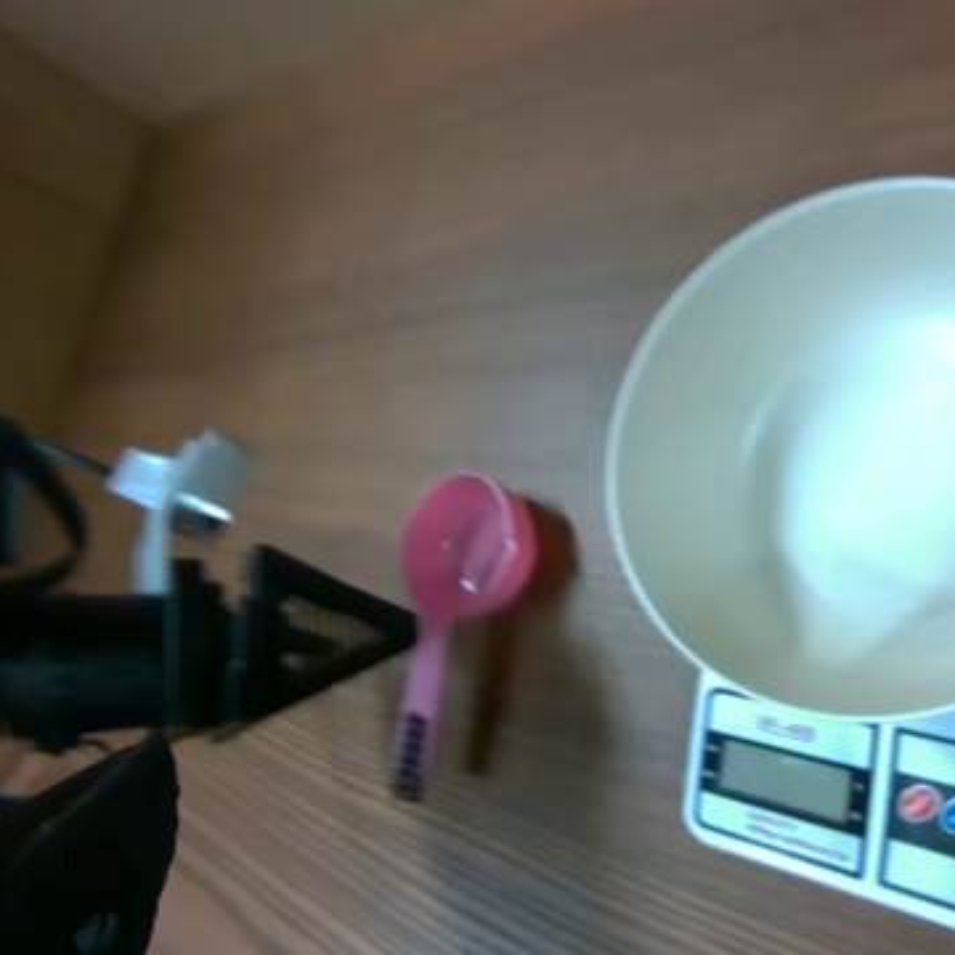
In the camera's frame, moving the scale seen at 836,799 to where the pink scoop seen at 470,542 is takes 15.0 cm left, 8.3 cm up and 13.7 cm forward.
The vertical direction in the picture that takes the scale seen at 836,799 to the bowl seen at 900,420 is up.
Direction to move the gripper sideways, away from the bowl seen at 900,420: left.
